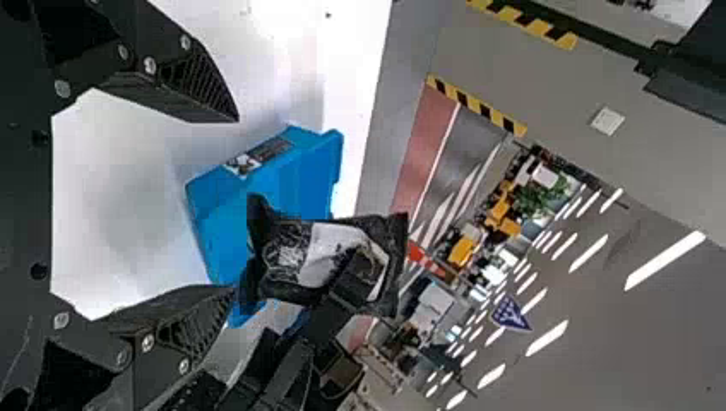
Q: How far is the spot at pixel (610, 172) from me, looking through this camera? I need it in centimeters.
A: 223.8cm
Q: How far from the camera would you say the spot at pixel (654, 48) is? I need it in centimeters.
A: 121.6cm
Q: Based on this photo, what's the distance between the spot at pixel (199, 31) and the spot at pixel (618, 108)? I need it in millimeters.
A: 2328mm
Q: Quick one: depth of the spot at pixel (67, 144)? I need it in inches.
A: 12.7in
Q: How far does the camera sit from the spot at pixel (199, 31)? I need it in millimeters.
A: 356mm
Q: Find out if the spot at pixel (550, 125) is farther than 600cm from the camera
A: No
